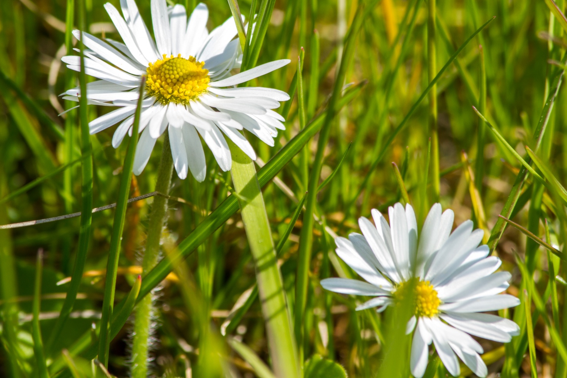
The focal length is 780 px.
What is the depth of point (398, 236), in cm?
8.6
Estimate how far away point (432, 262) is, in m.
0.086
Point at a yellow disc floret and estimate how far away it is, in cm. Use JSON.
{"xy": [176, 79], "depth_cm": 9.0}
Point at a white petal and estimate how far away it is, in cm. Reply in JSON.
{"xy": [482, 304], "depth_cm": 8.1}
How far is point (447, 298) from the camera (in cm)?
8.3
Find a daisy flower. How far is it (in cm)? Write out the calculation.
Location: (176, 84)
Edge pixels: (73, 32), (277, 133)
Size in the image = sqrt((277 - 73)^2 + (133 - 32)^2) = 228 px
Physical size: about 2.6 cm
Distance from the camera = focal length * physical size / size in the image = 780 * 2.6 / 228 = 8.9 cm
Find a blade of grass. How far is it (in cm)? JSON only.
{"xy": [85, 178], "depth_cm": 8.7}
